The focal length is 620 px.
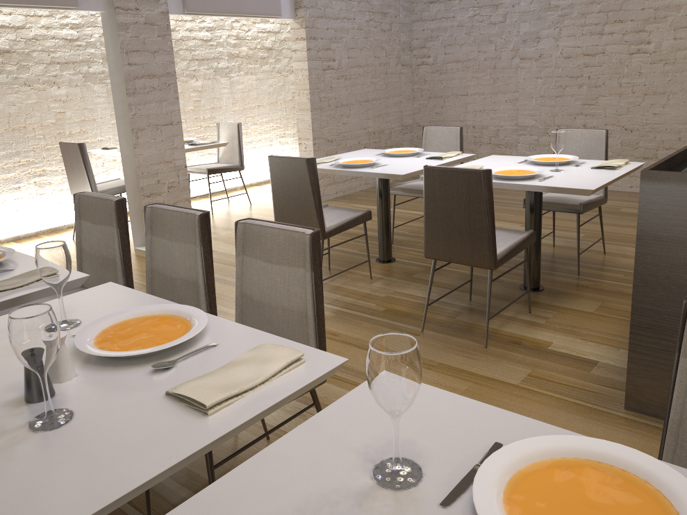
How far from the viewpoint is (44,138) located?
585 centimetres

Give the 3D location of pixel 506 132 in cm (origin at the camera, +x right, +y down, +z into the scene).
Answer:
(192, -147, 717)

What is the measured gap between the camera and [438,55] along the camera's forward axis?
7465 mm

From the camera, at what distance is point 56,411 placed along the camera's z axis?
1.24 meters

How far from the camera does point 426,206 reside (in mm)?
3159

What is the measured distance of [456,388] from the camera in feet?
9.06

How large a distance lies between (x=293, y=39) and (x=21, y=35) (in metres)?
2.55

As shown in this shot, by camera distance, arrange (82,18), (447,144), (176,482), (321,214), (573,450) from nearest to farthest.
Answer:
(573,450)
(176,482)
(321,214)
(447,144)
(82,18)

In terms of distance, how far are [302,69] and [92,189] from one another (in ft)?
8.03

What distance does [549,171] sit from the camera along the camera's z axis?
11.7 ft

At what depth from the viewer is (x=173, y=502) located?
213 centimetres

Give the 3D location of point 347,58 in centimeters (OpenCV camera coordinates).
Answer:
(5, -222, 677)

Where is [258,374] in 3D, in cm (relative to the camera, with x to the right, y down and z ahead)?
(-18, 25, 132)

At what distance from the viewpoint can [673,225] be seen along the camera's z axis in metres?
2.22

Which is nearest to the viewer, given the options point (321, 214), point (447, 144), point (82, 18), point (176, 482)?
point (176, 482)

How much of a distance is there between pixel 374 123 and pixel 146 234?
517 centimetres

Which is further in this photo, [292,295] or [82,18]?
[82,18]

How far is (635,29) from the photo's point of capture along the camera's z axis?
6.02 meters

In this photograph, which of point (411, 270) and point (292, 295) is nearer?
point (292, 295)

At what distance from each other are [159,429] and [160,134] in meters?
4.33

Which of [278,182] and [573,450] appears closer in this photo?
[573,450]

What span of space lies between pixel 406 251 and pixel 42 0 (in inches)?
127

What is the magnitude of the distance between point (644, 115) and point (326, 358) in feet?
19.5
